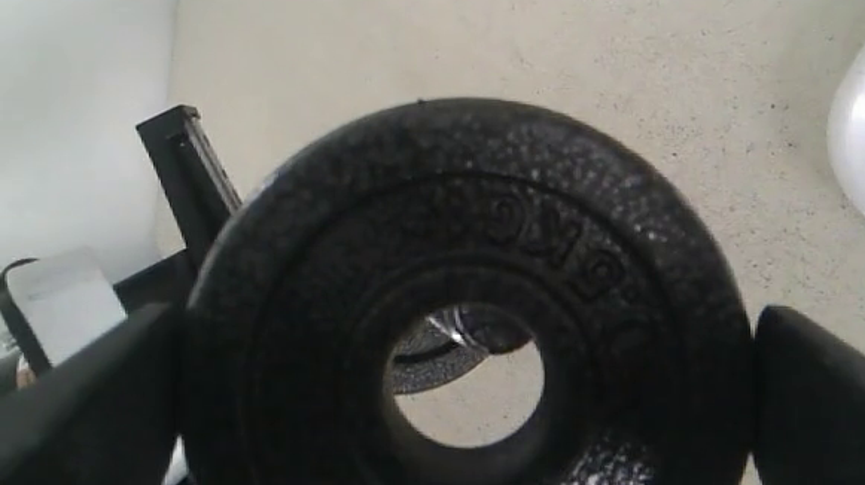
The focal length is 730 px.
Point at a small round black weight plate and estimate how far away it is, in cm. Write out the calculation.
Pixel: (425, 207)
Edges: (186, 324), (748, 324)
Size in pixels = 748 - 186 = 562 px
True size ≈ 7.3 cm
Distance from the camera = focal length · true size / size in pixels = 730 · 7.3 / 562 = 9.5 cm
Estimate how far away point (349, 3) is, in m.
0.496
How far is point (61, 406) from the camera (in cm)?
7.4
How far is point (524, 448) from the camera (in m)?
0.076
